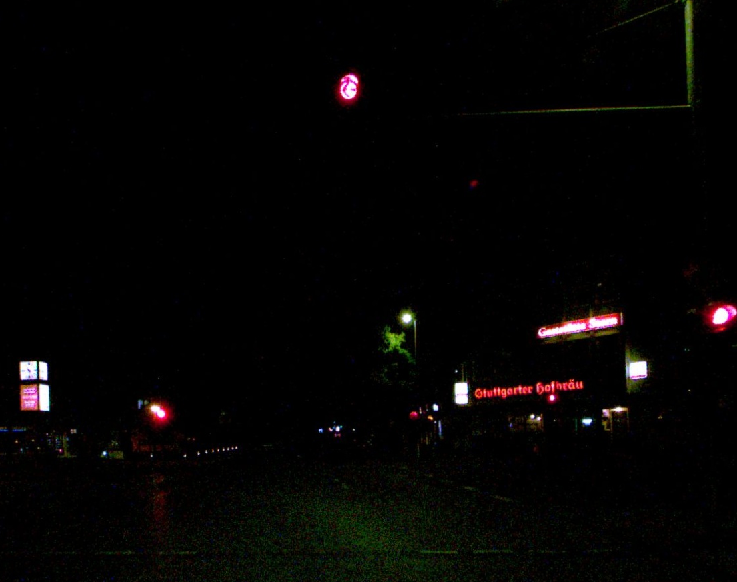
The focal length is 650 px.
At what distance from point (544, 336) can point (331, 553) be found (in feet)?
105

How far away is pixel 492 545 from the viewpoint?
27.6 feet

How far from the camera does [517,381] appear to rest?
127ft

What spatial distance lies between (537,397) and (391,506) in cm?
2610

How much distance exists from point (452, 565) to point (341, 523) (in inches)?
144

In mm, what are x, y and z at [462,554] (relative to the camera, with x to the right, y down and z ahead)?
(1169, 3198, 7742)

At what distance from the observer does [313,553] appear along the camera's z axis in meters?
7.67

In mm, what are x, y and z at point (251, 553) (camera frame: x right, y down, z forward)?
(-1487, 3242, 7672)

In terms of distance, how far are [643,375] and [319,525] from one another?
90.8 ft

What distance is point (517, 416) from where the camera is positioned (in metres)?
43.7

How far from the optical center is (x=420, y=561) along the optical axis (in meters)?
7.33

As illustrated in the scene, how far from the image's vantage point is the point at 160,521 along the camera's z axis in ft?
34.8

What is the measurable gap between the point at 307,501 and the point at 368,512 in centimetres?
267

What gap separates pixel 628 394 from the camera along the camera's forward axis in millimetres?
35649

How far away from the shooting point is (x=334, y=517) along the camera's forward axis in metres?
11.1

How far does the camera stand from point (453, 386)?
48515 mm

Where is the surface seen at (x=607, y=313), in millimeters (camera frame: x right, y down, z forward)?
(12276, 1311, 35684)
